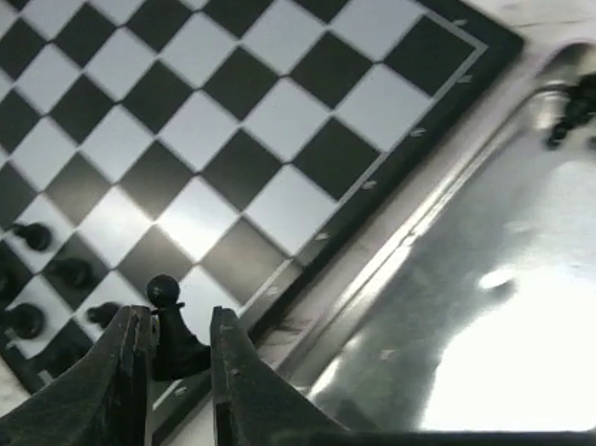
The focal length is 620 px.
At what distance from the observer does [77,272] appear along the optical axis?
0.299 m

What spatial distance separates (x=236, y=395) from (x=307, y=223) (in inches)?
7.99

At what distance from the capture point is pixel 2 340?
30.4 centimetres

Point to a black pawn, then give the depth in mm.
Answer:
(165,298), 143 mm

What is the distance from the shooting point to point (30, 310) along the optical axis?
0.298 m

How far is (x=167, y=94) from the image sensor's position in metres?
0.317

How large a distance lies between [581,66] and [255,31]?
14.7 cm

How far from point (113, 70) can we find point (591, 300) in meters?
0.254

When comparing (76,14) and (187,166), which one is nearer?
(187,166)

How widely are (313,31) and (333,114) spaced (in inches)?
1.77

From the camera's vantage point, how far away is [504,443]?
0.113ft

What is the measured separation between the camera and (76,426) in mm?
73

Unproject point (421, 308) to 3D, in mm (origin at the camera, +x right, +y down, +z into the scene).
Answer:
(54, 39, 285)

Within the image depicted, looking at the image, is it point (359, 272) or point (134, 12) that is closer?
point (359, 272)

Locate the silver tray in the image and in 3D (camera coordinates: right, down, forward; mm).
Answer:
(538, 281), at (101, 25, 280)

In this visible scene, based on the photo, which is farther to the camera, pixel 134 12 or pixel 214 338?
pixel 134 12

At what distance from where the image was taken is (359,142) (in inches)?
11.53

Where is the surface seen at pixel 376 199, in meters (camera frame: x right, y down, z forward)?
(0.034, -0.010, 0.287)

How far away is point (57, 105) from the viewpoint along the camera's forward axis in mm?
328
